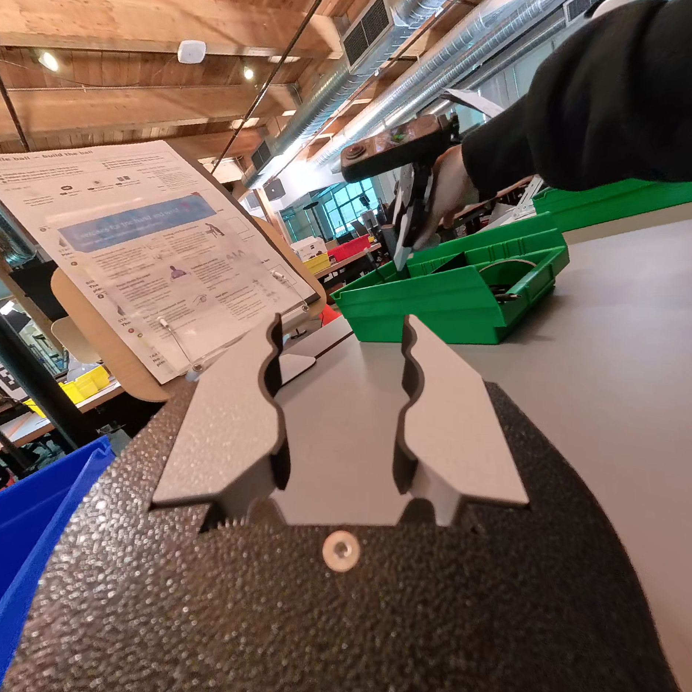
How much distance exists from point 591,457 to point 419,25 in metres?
4.577

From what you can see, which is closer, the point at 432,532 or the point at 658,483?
the point at 432,532

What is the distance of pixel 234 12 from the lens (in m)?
3.064

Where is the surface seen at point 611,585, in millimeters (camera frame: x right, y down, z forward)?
(44, 40, 50)

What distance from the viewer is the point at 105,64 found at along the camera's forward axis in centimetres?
310.4

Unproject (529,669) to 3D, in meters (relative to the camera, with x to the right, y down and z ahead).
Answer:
(0.024, 0.042, 0.039)

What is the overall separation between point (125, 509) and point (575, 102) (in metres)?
0.367

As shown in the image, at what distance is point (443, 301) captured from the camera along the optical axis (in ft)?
1.201

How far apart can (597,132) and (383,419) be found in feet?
0.974

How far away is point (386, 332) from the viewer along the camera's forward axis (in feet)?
1.590

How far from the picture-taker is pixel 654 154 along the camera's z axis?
22.3cm

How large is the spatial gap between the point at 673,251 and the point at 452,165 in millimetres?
323

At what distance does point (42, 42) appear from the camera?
2263 millimetres

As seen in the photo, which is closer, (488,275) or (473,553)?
(473,553)

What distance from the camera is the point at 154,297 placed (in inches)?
16.33

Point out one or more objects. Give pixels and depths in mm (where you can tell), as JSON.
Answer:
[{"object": "blue bin", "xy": [35, 530]}, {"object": "document stand", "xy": [143, 254], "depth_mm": 436}, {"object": "green divided bin", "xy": [430, 311], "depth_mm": 391}]

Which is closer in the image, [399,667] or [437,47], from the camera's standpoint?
[399,667]

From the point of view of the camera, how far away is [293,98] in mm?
4900
